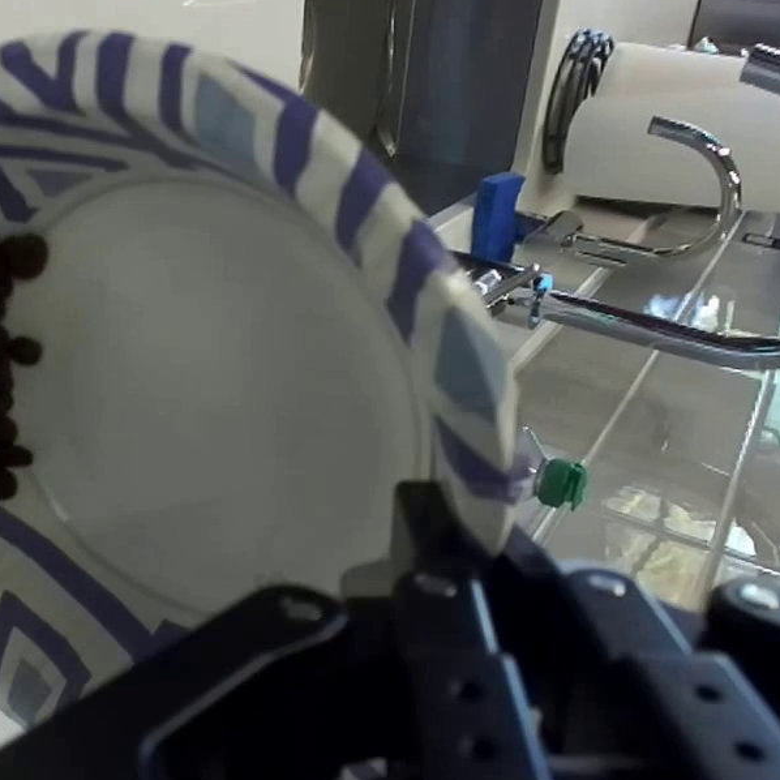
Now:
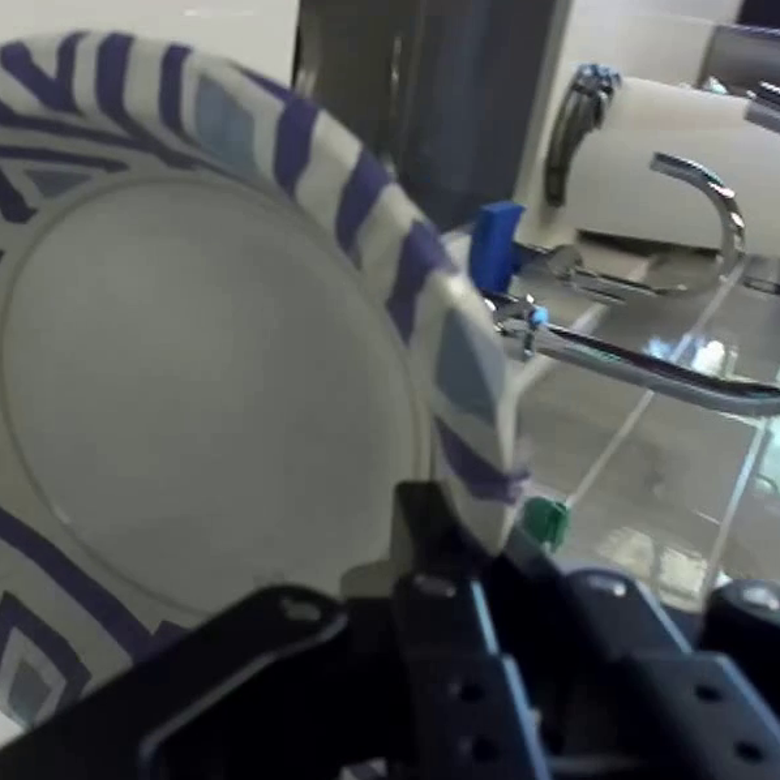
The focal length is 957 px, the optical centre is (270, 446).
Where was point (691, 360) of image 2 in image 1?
[693, 317]
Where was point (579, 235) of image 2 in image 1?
[578, 201]
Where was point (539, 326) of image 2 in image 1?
[544, 293]
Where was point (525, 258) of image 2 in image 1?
[526, 227]
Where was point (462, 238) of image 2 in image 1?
[464, 210]
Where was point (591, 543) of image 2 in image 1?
[603, 498]
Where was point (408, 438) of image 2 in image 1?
moved
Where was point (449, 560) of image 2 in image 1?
on the gripper
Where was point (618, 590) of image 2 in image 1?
on the gripper
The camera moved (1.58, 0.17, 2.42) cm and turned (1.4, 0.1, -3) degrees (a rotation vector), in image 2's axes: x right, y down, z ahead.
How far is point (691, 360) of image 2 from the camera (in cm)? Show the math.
In image 1: (693, 317)
Lens distortion: small
With the camera's turn undone = (693, 317) rotated by (-1.4, -0.1, 3) degrees = (695, 363)
Parallax in x = 695 - 691 = 4 px, too small to triangulate
Estimated depth ~ 99.1 cm
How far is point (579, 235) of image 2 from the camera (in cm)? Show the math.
In image 1: (578, 201)
Lens distortion: small
With the camera's turn undone = (578, 201) rotated by (-1.4, -0.1, 3) degrees = (586, 242)
Parallax in x = 586 - 579 = 7 px, too small to triangulate
Estimated depth ~ 110.9 cm
